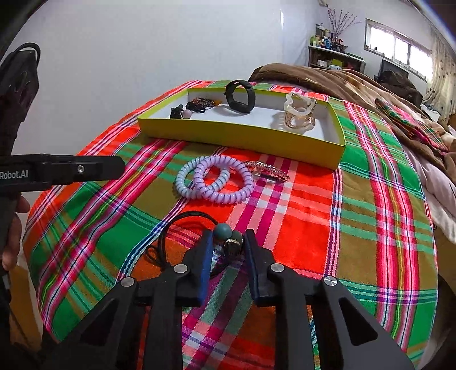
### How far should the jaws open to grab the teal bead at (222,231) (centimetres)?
Around 1.3 centimetres

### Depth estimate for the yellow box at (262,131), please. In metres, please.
Around 0.172 metres

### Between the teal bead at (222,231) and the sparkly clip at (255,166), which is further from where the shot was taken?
The sparkly clip

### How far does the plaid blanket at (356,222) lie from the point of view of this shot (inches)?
Around 4.9 inches

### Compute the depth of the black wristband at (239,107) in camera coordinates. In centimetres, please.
Around 26.8 centimetres

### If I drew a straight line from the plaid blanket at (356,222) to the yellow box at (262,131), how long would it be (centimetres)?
Around 13.0 centimetres

